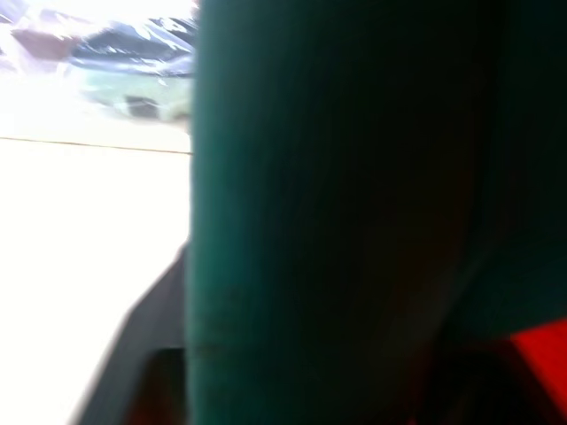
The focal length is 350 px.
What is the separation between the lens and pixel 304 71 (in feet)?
0.173

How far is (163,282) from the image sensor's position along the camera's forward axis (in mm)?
72

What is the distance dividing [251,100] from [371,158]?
21 millimetres

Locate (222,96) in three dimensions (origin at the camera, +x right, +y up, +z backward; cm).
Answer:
(-1.0, 2.0, -5.9)

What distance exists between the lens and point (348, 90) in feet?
0.172

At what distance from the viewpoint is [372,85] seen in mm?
52

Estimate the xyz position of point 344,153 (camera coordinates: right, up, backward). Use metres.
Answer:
(0.010, 0.009, -0.054)

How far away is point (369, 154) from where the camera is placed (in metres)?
0.053

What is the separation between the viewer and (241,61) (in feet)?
0.178

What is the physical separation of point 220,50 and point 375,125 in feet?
0.091

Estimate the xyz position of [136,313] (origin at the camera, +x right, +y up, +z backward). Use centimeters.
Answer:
(-2.7, -2.0, -6.6)

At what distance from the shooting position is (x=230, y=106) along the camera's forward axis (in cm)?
5.8

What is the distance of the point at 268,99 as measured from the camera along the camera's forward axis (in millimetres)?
54

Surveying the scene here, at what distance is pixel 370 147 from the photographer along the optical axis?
53mm
